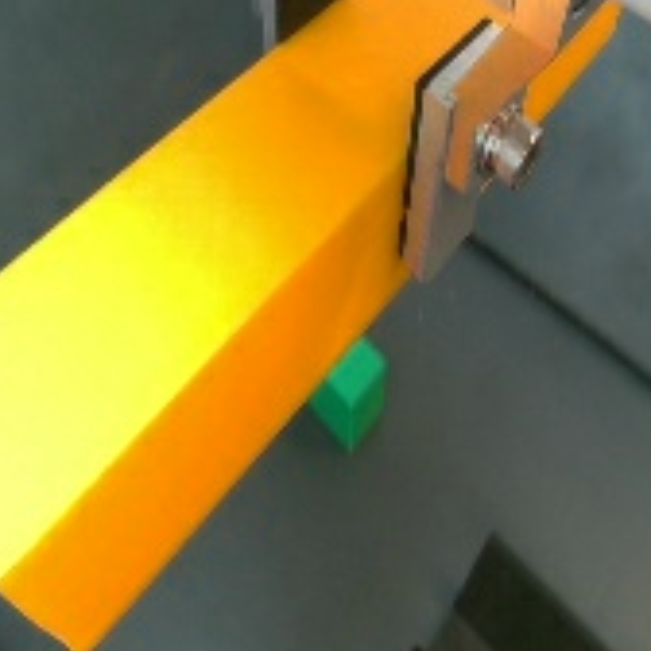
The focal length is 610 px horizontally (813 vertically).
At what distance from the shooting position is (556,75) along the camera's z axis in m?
0.187

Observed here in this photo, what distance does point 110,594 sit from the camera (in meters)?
0.121

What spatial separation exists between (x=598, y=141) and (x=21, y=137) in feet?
1.234

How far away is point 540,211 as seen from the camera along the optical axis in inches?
16.53

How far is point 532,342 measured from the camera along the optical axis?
16.25 inches

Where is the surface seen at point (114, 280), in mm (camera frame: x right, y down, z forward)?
(-41, -7, 117)

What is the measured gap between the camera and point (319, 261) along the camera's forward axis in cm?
12.4

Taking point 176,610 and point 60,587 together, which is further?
point 176,610

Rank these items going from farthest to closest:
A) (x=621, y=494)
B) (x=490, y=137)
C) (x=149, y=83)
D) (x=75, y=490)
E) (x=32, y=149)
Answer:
(x=149, y=83) → (x=32, y=149) → (x=621, y=494) → (x=490, y=137) → (x=75, y=490)

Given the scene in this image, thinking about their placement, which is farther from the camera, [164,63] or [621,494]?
[164,63]

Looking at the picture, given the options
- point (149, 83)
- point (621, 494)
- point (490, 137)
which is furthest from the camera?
point (149, 83)

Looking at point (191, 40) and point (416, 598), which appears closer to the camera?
point (416, 598)

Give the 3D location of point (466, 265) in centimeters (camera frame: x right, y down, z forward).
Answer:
(10.3, -3.3, 44.2)

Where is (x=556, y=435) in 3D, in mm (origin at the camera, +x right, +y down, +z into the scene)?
(145, 52, 383)

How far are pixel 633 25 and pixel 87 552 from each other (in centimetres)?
38.2

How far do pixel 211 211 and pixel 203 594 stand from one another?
26.1 cm

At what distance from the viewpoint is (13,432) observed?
0.335 feet

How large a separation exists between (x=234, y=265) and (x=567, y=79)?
142 millimetres

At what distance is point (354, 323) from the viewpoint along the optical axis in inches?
6.02

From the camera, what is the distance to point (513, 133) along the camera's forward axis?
4.68 inches

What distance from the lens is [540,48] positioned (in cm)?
11.4

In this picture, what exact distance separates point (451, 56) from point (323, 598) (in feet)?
0.889

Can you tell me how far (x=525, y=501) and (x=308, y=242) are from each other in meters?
0.288
